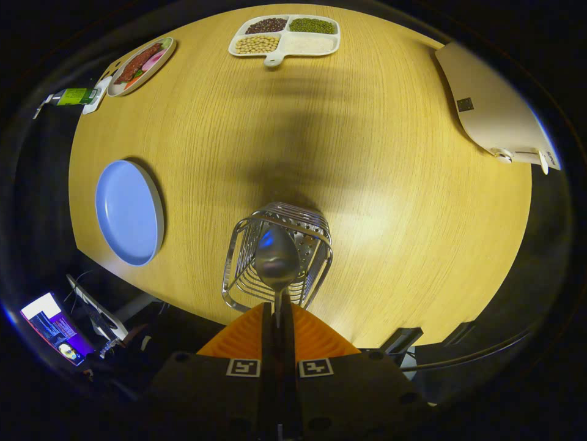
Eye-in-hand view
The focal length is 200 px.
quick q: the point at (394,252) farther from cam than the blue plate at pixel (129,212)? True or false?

false

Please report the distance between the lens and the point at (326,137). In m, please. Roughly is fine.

0.21 m

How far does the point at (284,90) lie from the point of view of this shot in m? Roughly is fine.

0.20 m

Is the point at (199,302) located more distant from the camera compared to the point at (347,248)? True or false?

true

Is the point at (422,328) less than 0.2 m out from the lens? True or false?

false

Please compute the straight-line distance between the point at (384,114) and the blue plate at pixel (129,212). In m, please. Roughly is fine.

0.43 m

